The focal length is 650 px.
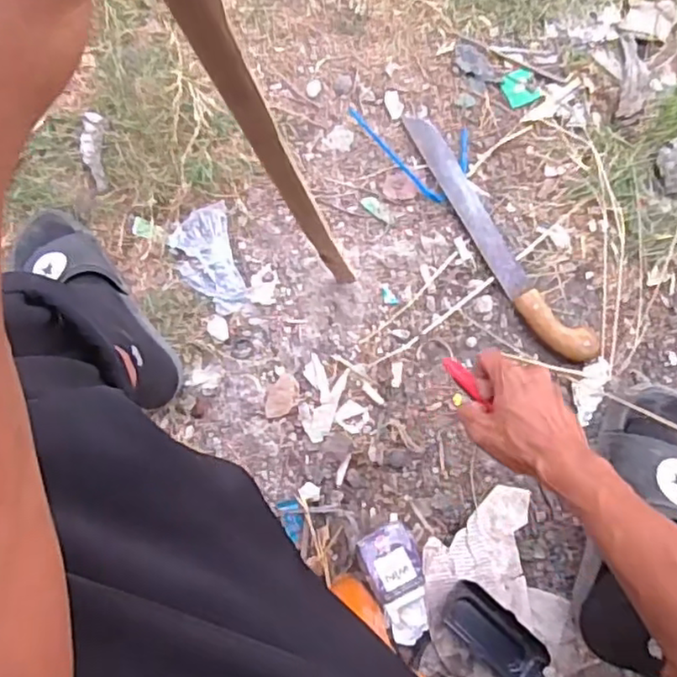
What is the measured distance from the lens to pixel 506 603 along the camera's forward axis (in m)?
0.650

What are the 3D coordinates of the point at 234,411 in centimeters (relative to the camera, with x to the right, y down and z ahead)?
(-11.1, 7.9, 70.3)

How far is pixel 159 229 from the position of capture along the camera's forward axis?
72.5 cm

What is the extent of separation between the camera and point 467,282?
0.709m

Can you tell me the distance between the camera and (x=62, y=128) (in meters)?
0.746

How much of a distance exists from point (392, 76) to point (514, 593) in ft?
1.880

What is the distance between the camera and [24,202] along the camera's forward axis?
0.726 meters

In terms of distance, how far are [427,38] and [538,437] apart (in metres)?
0.494

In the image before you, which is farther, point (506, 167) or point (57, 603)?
point (506, 167)

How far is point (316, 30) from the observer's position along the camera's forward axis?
75.7cm

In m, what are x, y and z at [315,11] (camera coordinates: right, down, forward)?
(-0.027, -0.379, 0.758)

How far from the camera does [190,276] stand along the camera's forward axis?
71.9 centimetres

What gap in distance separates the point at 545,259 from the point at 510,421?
0.855ft

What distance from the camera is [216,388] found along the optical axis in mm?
703

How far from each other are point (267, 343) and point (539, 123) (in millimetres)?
392

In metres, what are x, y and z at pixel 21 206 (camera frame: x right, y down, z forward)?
(-0.354, -0.148, 0.730)

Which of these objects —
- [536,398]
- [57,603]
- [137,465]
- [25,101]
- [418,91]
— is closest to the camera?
[25,101]

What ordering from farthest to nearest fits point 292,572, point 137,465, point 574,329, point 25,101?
1. point 574,329
2. point 292,572
3. point 137,465
4. point 25,101

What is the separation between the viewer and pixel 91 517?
26.0cm

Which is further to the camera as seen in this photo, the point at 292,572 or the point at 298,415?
the point at 298,415

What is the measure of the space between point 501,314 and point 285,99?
0.341 meters

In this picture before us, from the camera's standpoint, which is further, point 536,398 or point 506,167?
point 506,167

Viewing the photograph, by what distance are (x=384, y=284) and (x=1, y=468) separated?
1.816ft
